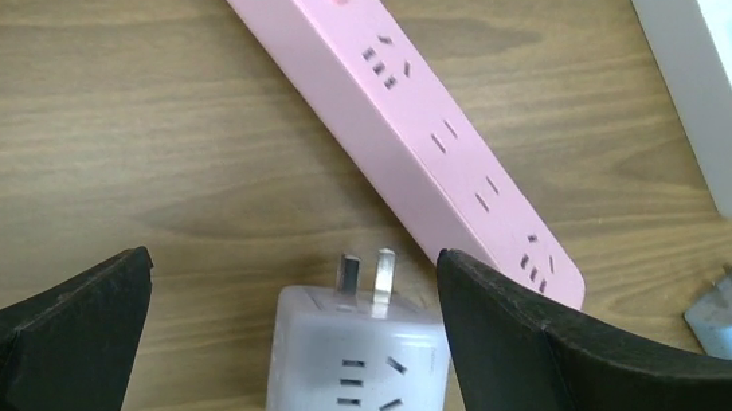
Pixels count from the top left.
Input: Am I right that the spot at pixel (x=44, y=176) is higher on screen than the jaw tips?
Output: Yes.
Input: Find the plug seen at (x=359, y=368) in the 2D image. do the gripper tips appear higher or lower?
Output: In the 2D image, the gripper tips appear higher than the plug seen at (x=359, y=368).
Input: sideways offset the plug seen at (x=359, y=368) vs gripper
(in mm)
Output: About 20 mm to the right.
